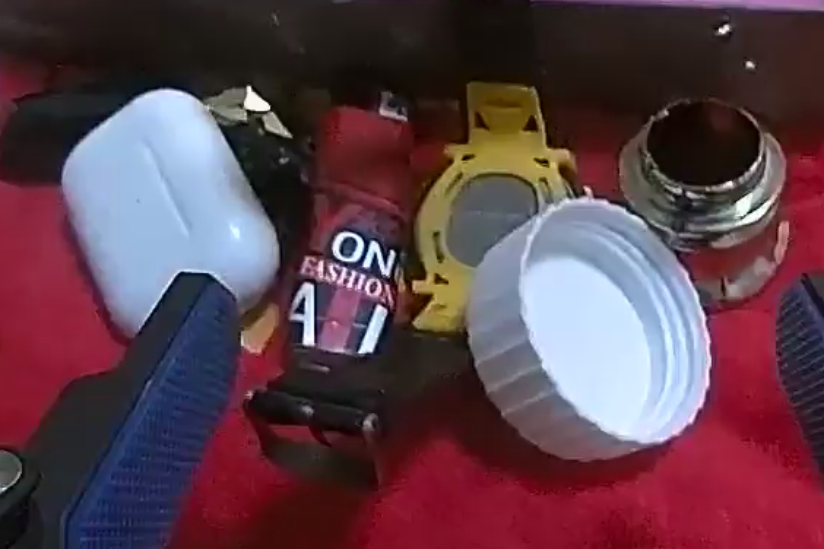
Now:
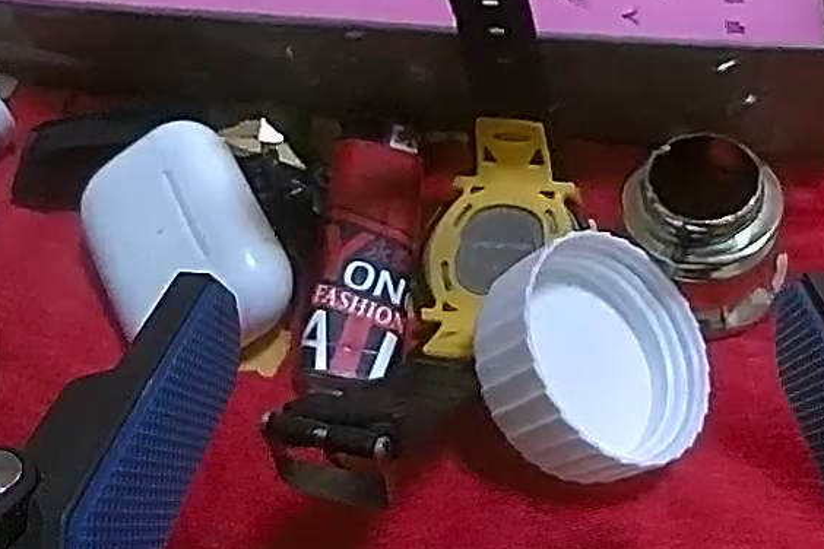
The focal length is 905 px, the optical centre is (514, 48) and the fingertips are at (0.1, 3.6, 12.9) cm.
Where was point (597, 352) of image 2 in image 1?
[594, 326]
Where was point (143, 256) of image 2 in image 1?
[124, 228]
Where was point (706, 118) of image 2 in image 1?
[704, 82]
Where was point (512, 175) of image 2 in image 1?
[504, 143]
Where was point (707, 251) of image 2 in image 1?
[707, 220]
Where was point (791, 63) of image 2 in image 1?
[790, 26]
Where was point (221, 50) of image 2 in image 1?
[206, 18]
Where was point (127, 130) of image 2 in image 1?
[110, 100]
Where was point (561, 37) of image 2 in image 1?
out of view
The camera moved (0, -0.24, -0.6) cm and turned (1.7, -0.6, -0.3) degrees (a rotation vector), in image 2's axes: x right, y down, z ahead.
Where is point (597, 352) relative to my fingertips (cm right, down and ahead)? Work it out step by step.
Match in image 1: (594, 326)
Lens distortion: small
Corrected for the turn = (594, 326) rotated by (-1.7, 0.6, 0.3) degrees = (603, 356)
Parallax in x = 603 - 597 = 6 px, too small to triangulate
Depth: about 16.9 cm
Right of the camera: about 1.6 cm
Down from the camera: about 6.0 cm
Offset = (right, down, depth) - fingertips = (1.6, 6.0, 16.9) - (0.1, 3.6, 12.9) = (1.5, 2.4, 4.0) cm
Is that point where the fingertips would close? no
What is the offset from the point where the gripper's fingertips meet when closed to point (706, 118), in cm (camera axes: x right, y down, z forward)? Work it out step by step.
Match in image 1: (704, 82)
Lens distortion: small
Corrected for the turn = (704, 82) rotated by (-1.7, 0.6, 0.3) degrees = (714, 110)
Parallax in x = 714 - 706 = 8 px, too small to triangulate
Depth: about 22.3 cm
Right of the camera = (x - centre x) * depth / focal length = (706 - 514) * 22.3 / 905 = 4.7 cm
Down from the camera = (y - centre y) * depth / focal length = (118 - 48) * 22.3 / 905 = 1.7 cm
Offset = (right, down, depth) - fingertips = (4.7, 1.7, 22.3) - (0.1, 3.6, 12.9) = (4.6, -1.9, 9.4) cm
Is that point where the fingertips would close? no
